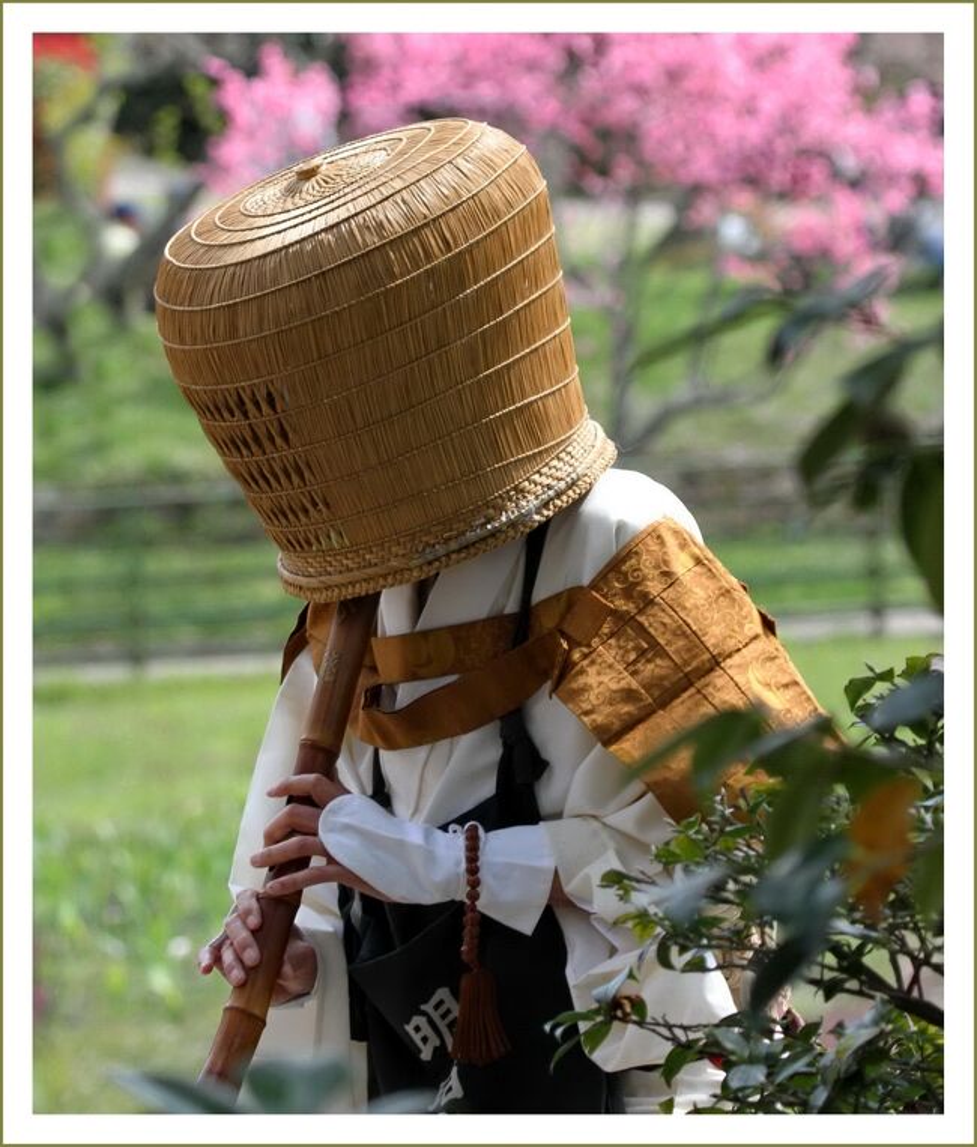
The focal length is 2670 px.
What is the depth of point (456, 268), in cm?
226.6
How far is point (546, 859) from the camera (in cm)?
235.8
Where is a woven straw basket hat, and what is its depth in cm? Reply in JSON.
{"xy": [387, 354], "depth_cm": 226.6}
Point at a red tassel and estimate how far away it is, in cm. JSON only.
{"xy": [475, 982], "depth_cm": 237.5}
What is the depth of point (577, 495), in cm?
237.4
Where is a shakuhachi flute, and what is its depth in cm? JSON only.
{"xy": [286, 908], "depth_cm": 239.0}
